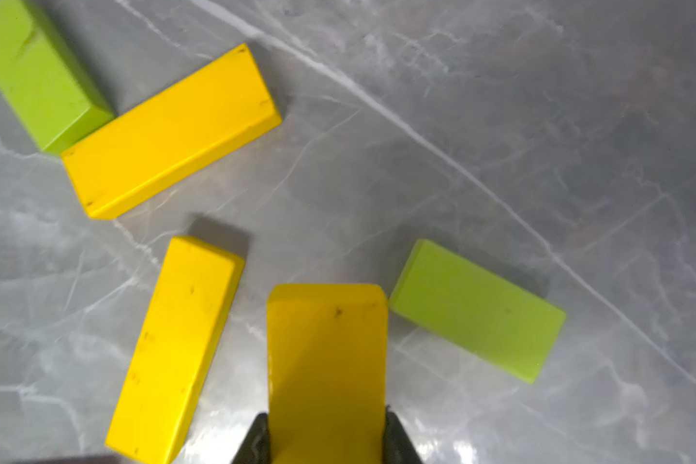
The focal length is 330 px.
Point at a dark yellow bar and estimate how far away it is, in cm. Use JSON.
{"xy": [327, 355], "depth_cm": 7.6}
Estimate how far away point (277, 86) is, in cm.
14.5
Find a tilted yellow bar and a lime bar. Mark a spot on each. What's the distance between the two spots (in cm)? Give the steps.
Tilted yellow bar: at (175, 351), depth ≈ 13.7 cm
Lime bar: at (477, 309), depth ≈ 12.8 cm
Offset in the image plane ≈ 12.4 cm
Depth offset = 13.7 - 12.8 = 0.9 cm
Distance = sqrt(offset in the image plane^2 + depth offset^2) = sqrt(12.4^2 + 0.9^2) = 12.4 cm
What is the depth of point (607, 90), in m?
0.134
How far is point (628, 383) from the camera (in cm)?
13.7
